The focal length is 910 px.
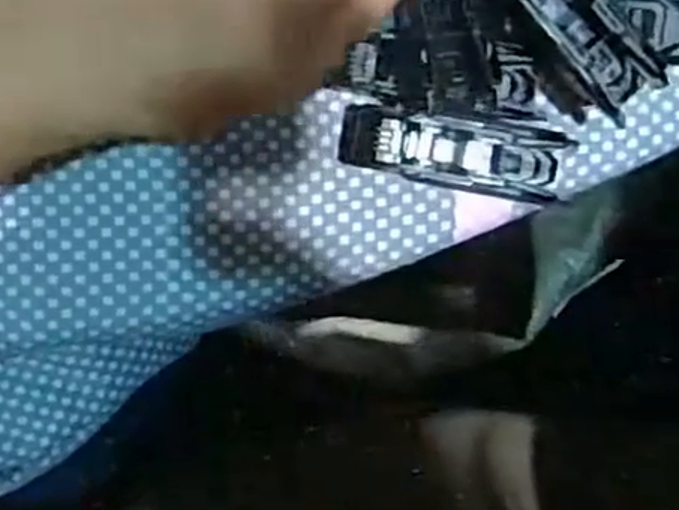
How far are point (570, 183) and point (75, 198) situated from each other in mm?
151

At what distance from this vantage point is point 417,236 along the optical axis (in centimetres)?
28.2

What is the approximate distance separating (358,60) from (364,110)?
1.5 centimetres

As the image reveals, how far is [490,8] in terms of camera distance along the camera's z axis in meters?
0.26

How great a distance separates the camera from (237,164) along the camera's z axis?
0.27 metres

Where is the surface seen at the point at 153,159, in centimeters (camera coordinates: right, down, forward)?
(-5.5, -2.8, 26.8)

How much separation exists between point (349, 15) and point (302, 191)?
81mm

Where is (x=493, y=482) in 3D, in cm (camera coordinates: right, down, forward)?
(5.3, 7.8, 32.5)

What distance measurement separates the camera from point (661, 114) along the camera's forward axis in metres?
0.29

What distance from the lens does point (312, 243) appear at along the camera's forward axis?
27.8cm

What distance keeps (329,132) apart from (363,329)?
231 mm

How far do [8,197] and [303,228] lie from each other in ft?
0.29

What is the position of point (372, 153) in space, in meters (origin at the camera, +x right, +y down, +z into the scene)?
(0.010, -0.031, 0.275)

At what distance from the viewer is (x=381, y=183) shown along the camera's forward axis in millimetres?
279

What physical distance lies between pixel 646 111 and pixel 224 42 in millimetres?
151

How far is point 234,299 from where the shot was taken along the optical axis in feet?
0.91

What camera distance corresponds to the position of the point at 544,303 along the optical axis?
1.641 feet

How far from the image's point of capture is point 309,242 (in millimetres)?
277
